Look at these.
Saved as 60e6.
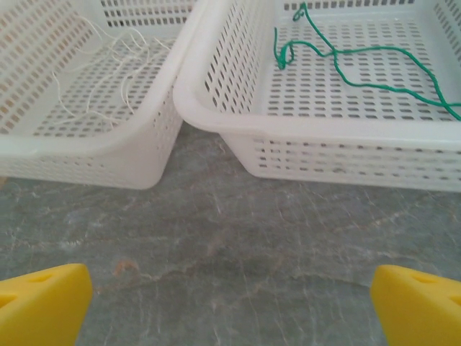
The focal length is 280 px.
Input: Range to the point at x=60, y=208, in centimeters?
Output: 26.7
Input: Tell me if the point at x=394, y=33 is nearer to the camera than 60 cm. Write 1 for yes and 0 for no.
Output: 1
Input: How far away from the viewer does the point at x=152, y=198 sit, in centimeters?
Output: 26.0
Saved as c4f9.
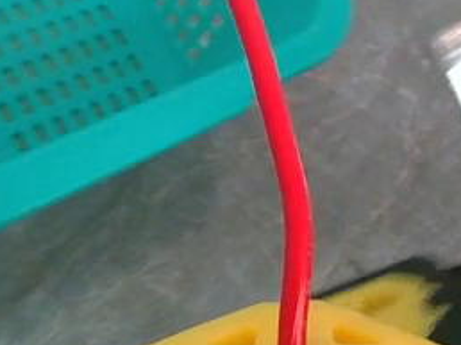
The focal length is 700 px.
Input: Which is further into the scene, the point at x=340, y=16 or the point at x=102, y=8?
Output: point at x=102, y=8
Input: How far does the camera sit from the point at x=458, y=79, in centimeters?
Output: 12.3
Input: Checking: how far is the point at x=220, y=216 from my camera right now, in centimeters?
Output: 32.2
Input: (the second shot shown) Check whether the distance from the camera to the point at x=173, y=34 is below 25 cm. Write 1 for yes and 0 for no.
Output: 0
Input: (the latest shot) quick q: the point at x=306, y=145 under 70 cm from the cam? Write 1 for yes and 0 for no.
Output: 1
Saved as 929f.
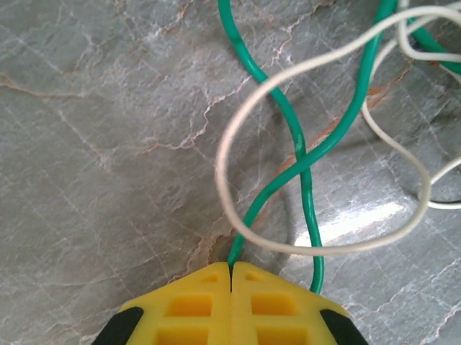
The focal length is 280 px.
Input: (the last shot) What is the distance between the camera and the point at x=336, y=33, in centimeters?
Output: 8.4
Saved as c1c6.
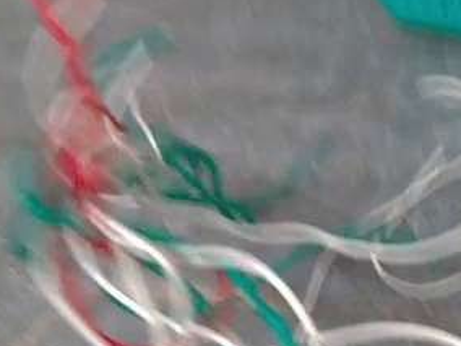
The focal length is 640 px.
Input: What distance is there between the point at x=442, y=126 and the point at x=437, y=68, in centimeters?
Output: 3.4
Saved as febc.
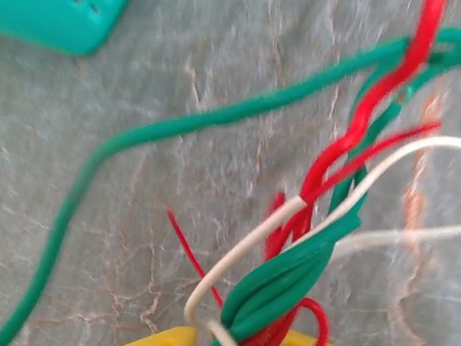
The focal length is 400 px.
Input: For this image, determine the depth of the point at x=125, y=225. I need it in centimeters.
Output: 16.8
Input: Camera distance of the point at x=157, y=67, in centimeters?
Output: 17.7
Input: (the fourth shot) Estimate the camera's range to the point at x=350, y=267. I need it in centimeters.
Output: 20.8
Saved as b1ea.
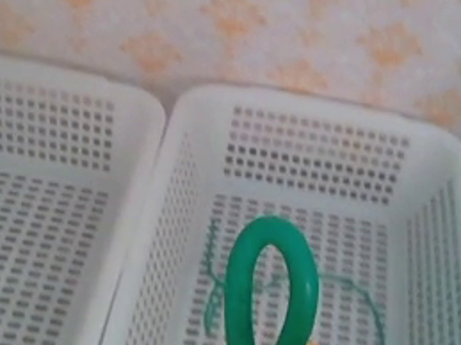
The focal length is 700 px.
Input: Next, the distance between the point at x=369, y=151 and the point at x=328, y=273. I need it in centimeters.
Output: 11.7
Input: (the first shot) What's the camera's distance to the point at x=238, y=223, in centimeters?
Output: 23.3
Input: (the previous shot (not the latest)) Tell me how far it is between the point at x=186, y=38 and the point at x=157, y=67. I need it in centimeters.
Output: 1.8
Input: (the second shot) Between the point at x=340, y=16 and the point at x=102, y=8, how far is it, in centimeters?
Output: 14.2
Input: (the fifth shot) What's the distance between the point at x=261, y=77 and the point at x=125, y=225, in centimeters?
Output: 8.3
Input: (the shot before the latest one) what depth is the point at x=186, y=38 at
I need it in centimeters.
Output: 17.5
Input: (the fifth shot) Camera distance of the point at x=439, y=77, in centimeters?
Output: 13.4
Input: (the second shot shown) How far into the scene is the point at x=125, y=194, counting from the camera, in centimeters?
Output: 31.4
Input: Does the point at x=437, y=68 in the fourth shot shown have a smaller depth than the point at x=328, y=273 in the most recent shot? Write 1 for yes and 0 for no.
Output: 1
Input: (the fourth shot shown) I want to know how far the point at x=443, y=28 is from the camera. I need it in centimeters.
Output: 26.2
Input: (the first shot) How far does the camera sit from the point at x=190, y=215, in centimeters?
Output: 24.3
